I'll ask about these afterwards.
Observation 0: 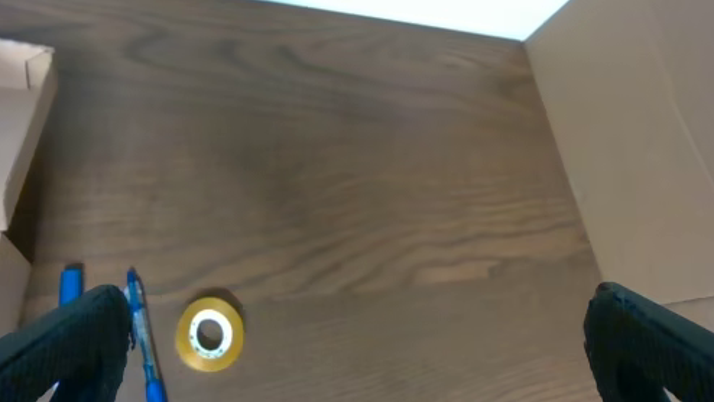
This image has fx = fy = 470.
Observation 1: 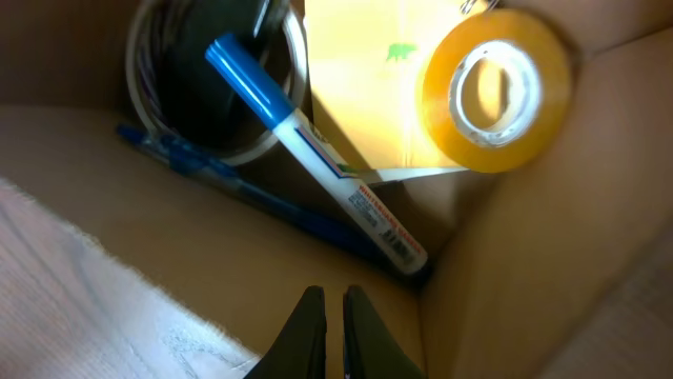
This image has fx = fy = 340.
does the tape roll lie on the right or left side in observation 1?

right

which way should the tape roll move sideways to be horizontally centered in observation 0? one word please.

right

